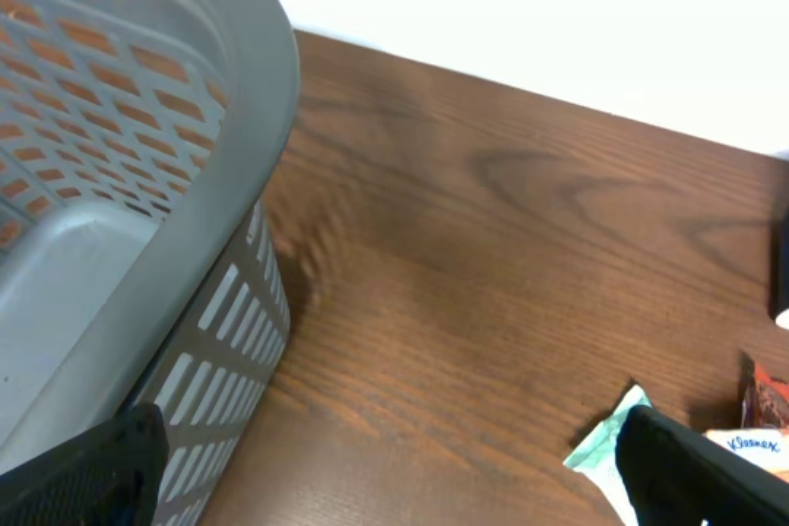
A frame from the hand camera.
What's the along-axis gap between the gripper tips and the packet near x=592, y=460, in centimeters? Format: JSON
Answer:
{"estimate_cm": 17.1}
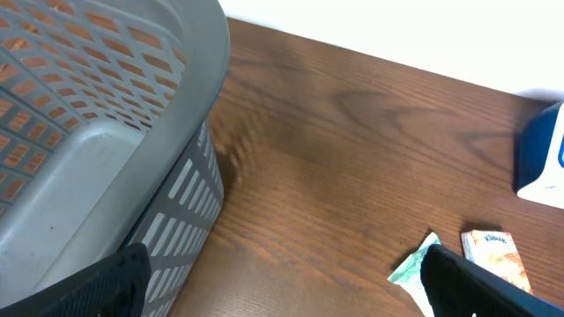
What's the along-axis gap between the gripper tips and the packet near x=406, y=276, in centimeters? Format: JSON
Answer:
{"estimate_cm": 18.3}
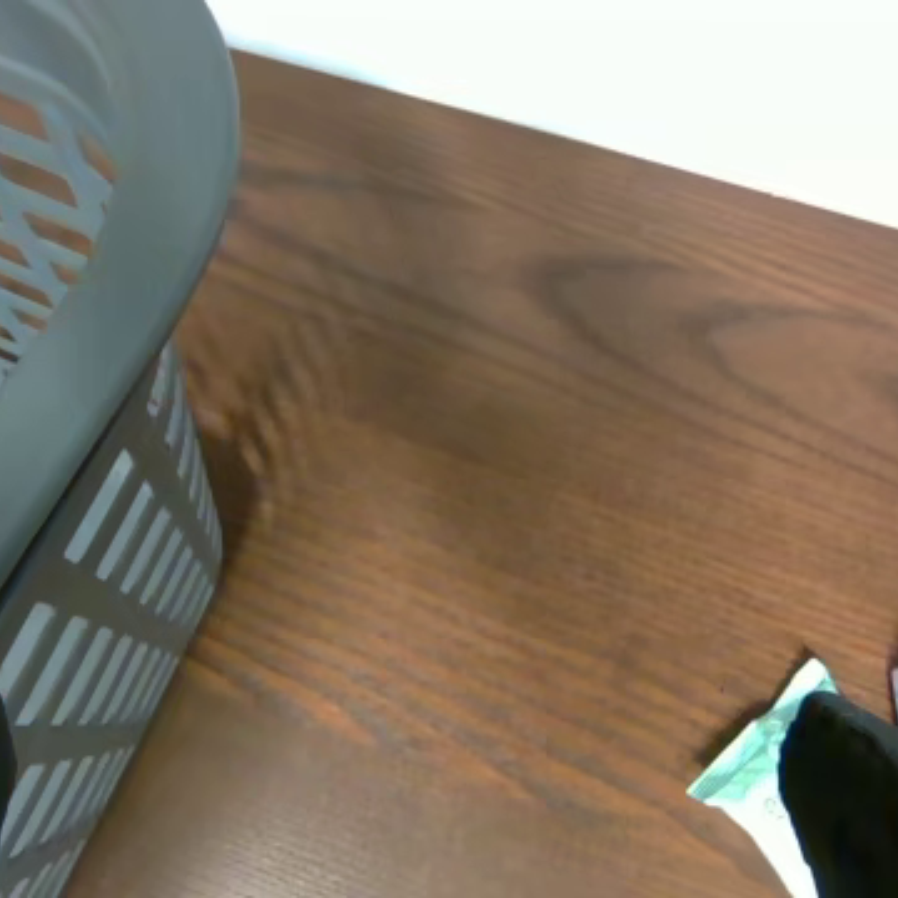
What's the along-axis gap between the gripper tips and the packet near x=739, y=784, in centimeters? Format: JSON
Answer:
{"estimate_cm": 17.3}
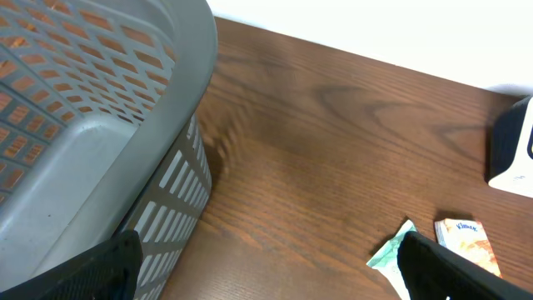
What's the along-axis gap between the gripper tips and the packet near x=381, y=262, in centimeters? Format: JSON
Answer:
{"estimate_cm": 18.2}
